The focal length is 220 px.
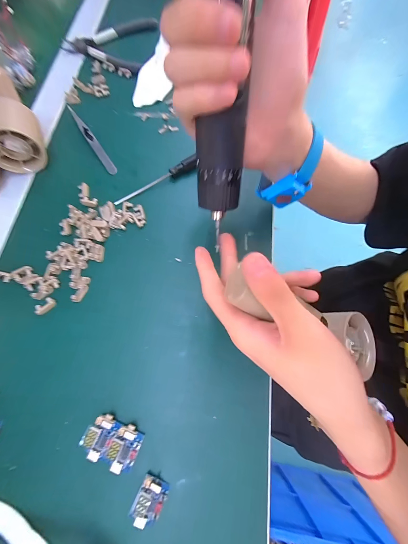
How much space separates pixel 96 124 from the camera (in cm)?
30.3

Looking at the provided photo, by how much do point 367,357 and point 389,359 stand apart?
11.7cm

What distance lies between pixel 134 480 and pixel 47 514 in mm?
66

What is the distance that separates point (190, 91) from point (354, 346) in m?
0.245

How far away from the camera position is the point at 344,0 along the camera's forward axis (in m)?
1.459

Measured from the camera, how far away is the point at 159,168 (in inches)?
11.07

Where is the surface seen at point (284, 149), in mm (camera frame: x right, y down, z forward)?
(64, -97, 178)

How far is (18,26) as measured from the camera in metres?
1.059

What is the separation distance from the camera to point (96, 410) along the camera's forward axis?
20.0 cm

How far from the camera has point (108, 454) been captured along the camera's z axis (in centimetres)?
18.0

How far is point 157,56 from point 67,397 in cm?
44.4

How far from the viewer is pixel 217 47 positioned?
12.0 centimetres

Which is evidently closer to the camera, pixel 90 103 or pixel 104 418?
pixel 104 418

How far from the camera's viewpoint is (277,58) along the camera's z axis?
145 millimetres

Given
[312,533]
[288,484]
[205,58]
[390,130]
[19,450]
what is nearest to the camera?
[205,58]

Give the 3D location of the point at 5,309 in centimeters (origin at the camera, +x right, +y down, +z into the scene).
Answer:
(-20.2, 3.8, 22.8)

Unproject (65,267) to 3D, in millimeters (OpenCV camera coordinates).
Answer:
(-148, -4, 240)

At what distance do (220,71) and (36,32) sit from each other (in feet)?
5.424

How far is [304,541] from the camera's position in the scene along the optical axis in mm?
442

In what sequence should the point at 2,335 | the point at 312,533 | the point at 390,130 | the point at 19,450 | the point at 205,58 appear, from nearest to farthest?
1. the point at 205,58
2. the point at 19,450
3. the point at 2,335
4. the point at 312,533
5. the point at 390,130

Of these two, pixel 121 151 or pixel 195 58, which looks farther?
pixel 121 151

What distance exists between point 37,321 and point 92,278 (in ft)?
0.217

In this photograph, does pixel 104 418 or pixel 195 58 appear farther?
pixel 104 418
